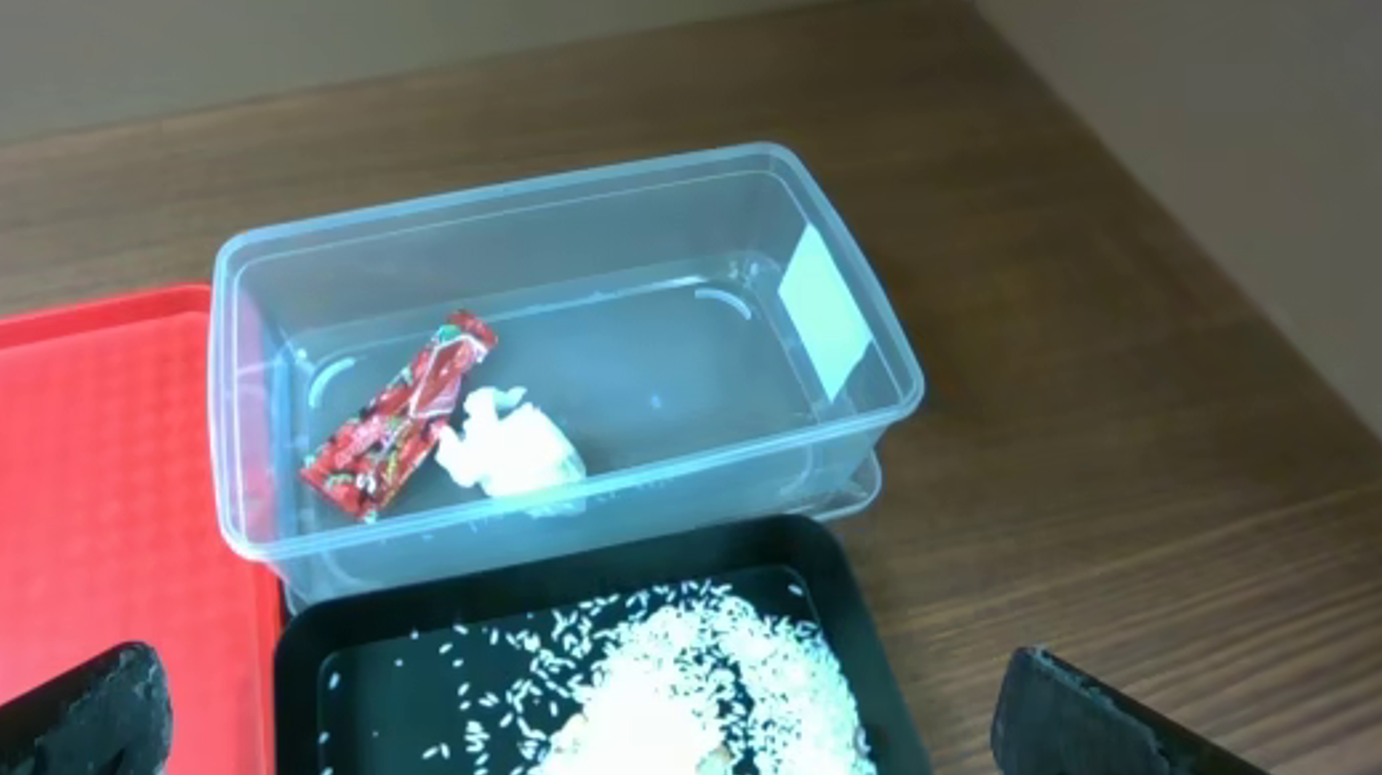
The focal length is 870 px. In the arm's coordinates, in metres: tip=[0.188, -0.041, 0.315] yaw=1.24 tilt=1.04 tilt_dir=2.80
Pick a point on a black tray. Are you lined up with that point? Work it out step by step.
Black tray: pixel (360, 728)
Spot straight below the gripper: below the image
Offset right in the image ≈ -0.097 m
Offset up in the image ≈ 0.066 m
Image right, in the arm's axes = (cos(yaw), sin(yaw)) = (cos(1.24), sin(1.24)) = (0.325, 0.946)
Image up, in the arm's axes = (-sin(yaw), cos(yaw)) = (-0.946, 0.325)
Move = offset right · image right + offset up · image up = -0.097 · (0.325, 0.946) + 0.066 · (-0.946, 0.325) = (-0.094, -0.070) m
Target = tip + move = (0.188, -0.041) + (-0.094, -0.070) = (0.094, -0.111) m
Distance to move = √((-0.094)² + (-0.070)²) = 0.117 m
Lined up (within 0.02 m)? 0.117 ≥ 0.02, so no
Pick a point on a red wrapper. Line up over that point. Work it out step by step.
Red wrapper: pixel (371, 454)
Spot straight below the gripper: below the image
Offset right in the image ≈ -0.108 m
Offset up in the image ≈ 0.201 m
Image right, in the arm's axes = (cos(yaw), sin(yaw)) = (cos(1.24), sin(1.24)) = (0.325, 0.946)
Image up, in the arm's axes = (-sin(yaw), cos(yaw)) = (-0.946, 0.325)
Move = offset right · image right + offset up · image up = -0.108 · (0.325, 0.946) + 0.201 · (-0.946, 0.325) = (-0.225, -0.037) m
Target = tip + move = (0.188, -0.041) + (-0.225, -0.037) = (-0.037, -0.078) m
Distance to move = √((-0.225)² + (-0.037)²) = 0.228 m
Lined up to begin with (within 0.02 m)? 0.228 ≥ 0.02, so no
